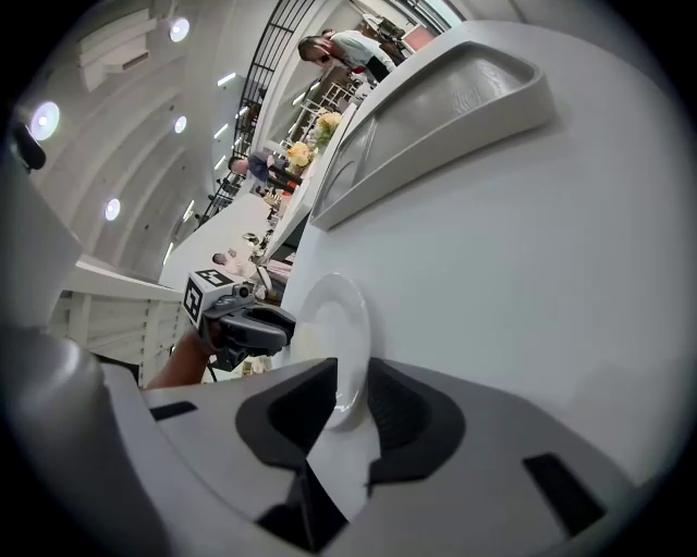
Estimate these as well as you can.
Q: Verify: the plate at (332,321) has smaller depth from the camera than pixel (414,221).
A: No
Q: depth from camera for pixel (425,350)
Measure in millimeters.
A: 83 mm
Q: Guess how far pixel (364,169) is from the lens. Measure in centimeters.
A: 18.8 cm
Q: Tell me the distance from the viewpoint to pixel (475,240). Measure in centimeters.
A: 7.5 cm
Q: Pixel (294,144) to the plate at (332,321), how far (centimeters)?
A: 99.3 cm
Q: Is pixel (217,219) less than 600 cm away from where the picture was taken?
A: Yes
